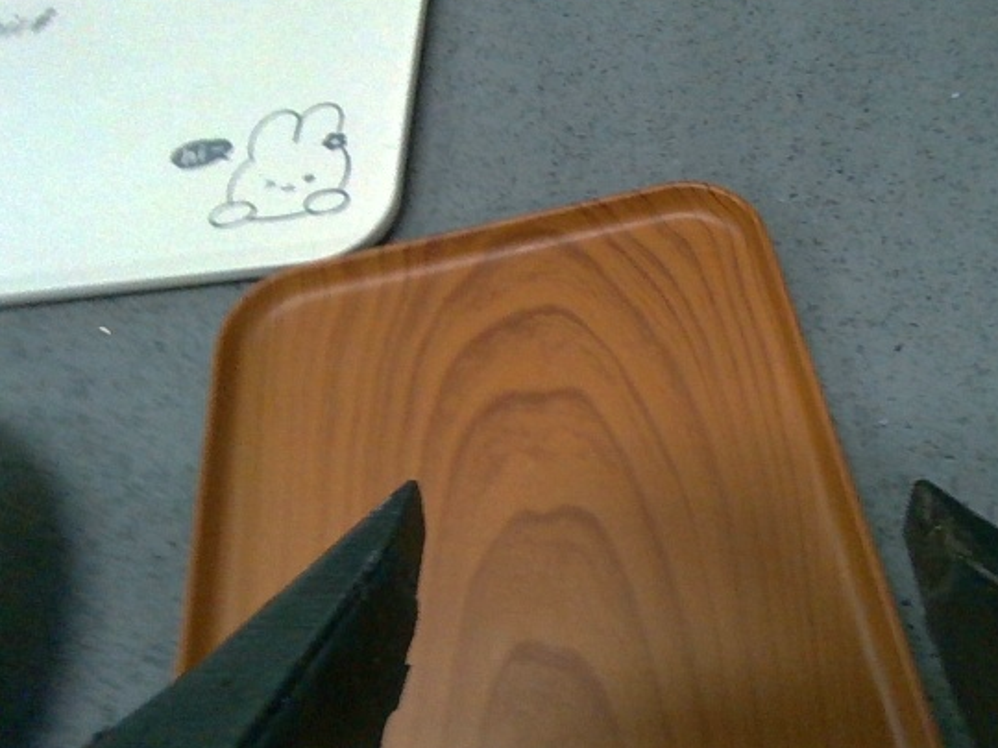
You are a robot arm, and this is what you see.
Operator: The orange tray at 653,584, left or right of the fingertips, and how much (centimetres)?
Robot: 1.1 right
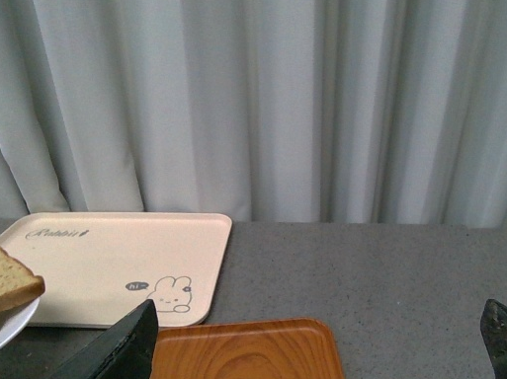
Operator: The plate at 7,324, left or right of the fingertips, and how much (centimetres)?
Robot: 25.0 left
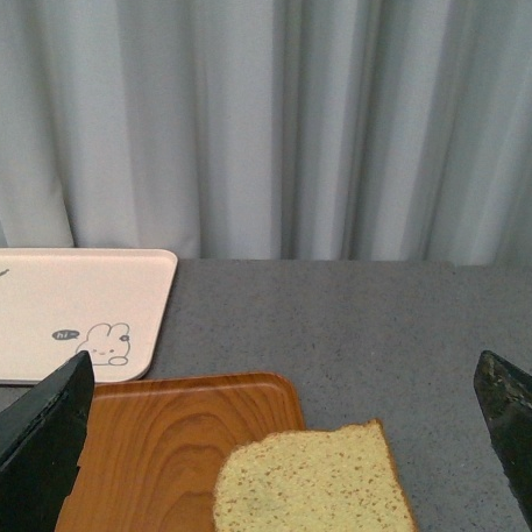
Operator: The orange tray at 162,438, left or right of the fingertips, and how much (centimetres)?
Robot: 7.7 left
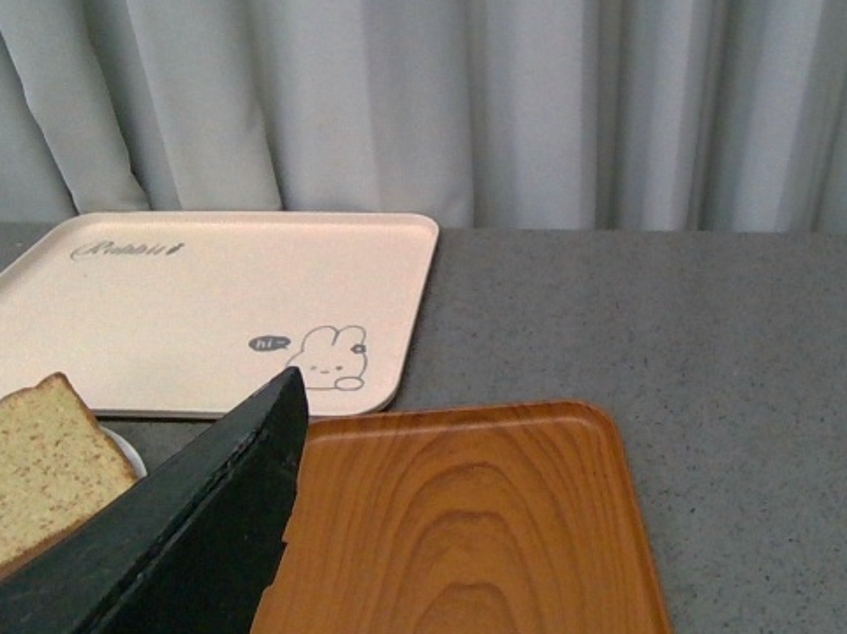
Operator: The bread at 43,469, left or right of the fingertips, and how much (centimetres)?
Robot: 26.2 left
